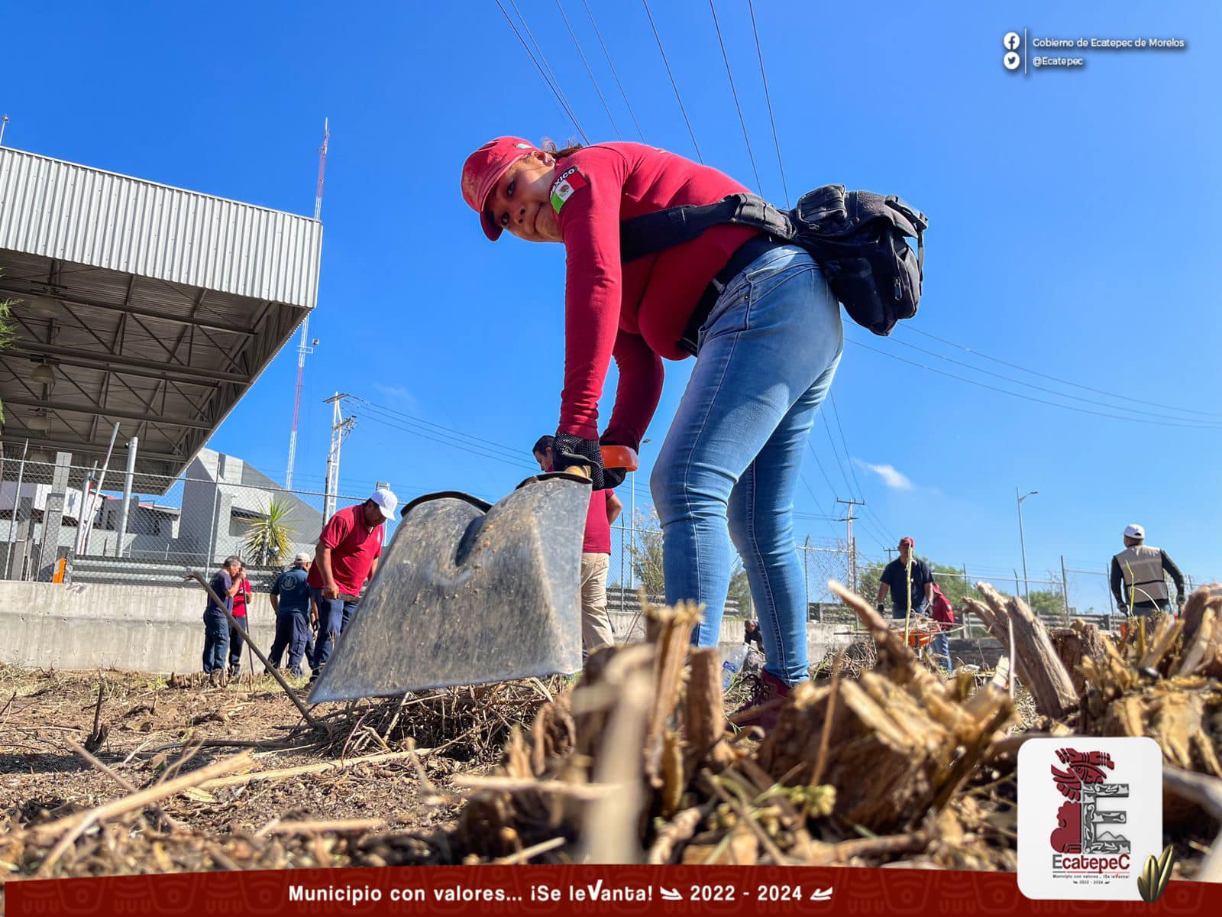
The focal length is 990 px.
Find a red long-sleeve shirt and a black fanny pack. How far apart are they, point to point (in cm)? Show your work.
Red long-sleeve shirt: at (633, 287), depth ≈ 198.4 cm
Black fanny pack: at (825, 234), depth ≈ 188.9 cm
Difference in the image plane ≈ 37.2 cm
Depth difference = 198.4 - 188.9 = 9.5 cm
Total distance = sqrt(difference in the image plane^2 + depth difference^2) = sqrt(37.2^2 + 9.5^2) = 38.4 cm
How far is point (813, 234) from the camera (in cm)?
189.7
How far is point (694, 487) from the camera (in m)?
1.699
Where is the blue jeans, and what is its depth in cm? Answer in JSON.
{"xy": [749, 452], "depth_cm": 174.4}
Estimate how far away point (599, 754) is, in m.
0.907
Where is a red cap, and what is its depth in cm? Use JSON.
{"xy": [490, 175], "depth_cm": 199.9}
